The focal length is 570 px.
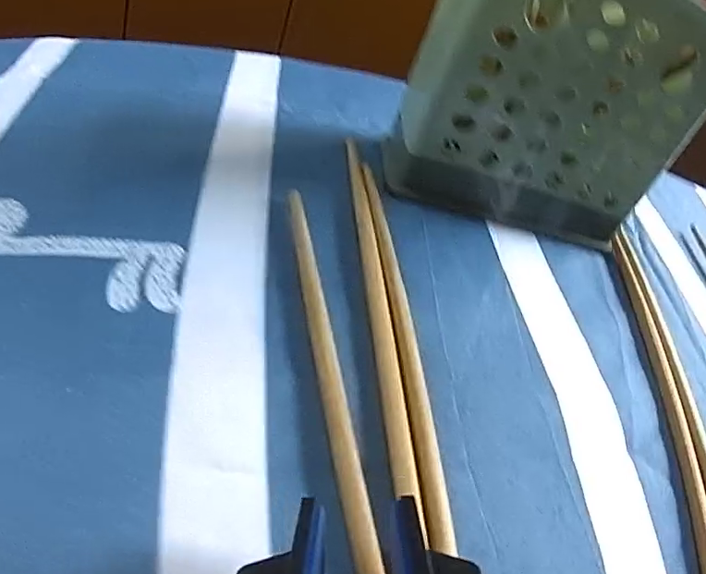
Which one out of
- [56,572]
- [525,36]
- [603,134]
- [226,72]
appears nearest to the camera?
[56,572]

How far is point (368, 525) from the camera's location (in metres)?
0.137

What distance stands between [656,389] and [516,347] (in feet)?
0.233

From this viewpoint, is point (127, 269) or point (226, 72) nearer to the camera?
point (127, 269)

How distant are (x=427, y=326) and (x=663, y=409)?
108 millimetres

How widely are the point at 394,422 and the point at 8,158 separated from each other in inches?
7.69

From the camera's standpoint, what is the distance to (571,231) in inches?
10.77

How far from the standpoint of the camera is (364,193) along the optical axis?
0.801ft

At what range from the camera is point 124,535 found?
0.392ft

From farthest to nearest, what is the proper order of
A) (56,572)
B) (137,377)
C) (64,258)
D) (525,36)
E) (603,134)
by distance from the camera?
(603,134)
(525,36)
(64,258)
(137,377)
(56,572)

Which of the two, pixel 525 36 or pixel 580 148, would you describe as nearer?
pixel 525 36

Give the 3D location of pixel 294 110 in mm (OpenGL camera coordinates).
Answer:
(-31, 95, -294)

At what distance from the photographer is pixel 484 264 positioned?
24.1 cm

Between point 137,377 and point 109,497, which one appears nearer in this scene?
point 109,497

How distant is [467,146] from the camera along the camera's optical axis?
0.792 ft

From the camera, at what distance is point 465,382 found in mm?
187

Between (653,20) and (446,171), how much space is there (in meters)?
0.115

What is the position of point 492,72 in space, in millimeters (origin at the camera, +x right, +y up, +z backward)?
(56, 89, -216)

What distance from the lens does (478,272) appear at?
0.769 ft

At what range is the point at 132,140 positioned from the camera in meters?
0.239

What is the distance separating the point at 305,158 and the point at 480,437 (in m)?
0.153

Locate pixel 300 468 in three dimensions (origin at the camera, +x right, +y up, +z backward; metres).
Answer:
(-0.014, -0.049, -0.147)

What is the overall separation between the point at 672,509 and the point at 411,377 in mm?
110
